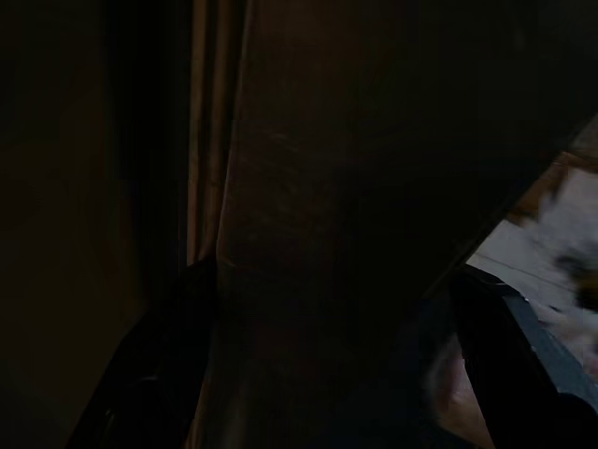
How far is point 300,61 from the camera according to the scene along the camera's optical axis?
64 mm

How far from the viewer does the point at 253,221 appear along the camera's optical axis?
0.083m

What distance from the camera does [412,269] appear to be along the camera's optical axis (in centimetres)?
8.3

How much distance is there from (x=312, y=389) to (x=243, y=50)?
93 mm

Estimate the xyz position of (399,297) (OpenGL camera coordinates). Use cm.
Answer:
(2.2, -1.8, -8.8)

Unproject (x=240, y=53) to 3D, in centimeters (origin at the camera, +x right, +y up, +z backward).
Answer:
(-1.1, 2.9, -6.6)

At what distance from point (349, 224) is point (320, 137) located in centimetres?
1.9

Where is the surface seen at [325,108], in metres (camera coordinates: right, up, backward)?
(0.004, 0.020, -0.067)

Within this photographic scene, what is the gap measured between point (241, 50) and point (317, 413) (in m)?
0.105

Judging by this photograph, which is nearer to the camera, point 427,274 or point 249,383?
point 427,274

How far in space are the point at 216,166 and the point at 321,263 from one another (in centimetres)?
3.2

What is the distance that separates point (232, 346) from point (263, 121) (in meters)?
0.066

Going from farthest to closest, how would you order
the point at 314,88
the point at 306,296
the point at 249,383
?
the point at 249,383 → the point at 306,296 → the point at 314,88

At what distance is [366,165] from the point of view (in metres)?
0.071

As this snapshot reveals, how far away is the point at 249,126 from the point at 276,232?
24 millimetres

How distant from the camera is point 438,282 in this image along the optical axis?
8.6 centimetres

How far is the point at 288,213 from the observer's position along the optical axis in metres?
0.080

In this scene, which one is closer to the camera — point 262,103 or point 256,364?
point 262,103

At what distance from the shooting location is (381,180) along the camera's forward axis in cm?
7.2

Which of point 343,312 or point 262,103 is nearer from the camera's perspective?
point 262,103

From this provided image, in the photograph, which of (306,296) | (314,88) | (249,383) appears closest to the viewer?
(314,88)

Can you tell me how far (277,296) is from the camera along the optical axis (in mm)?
94

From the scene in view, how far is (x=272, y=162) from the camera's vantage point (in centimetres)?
7.5
